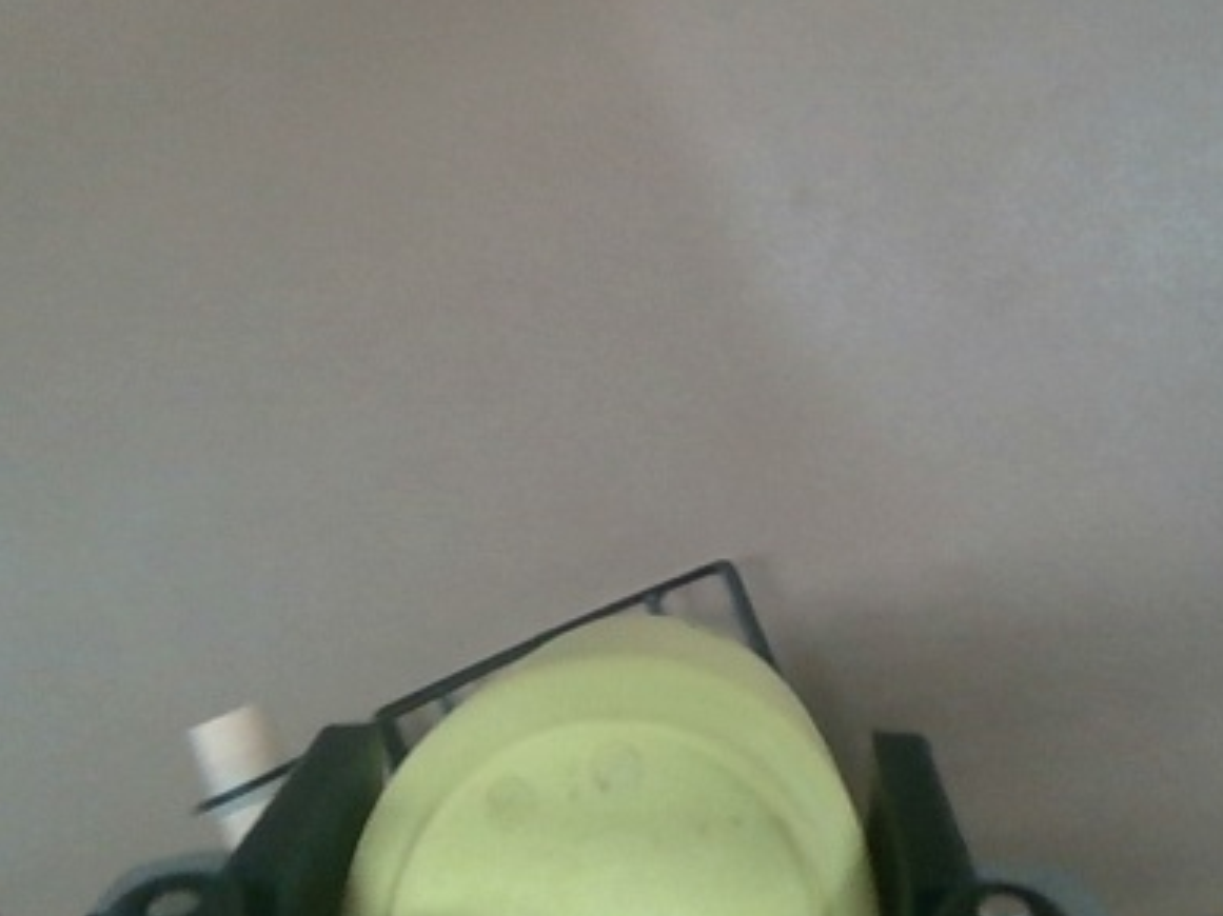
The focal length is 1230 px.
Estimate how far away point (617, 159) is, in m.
0.403
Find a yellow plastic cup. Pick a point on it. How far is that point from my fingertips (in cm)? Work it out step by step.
Where the fingertips would meet: at (632, 788), depth ≈ 16.4 cm
Yellow plastic cup: at (611, 898), depth ≈ 12.4 cm
Forward = object depth - fingertip depth = 12.4 - 16.4 = -4.0 cm
Right of the fingertips ≈ 0.0 cm
Down from the fingertips ≈ -0.3 cm
Total distance = sqrt(forward^2 + right^2 + down^2) = sqrt((-4.0)^2 + 0.0^2 + (-0.3)^2) = 4.0 cm
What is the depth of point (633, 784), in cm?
12.7
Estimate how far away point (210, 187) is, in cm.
43.8
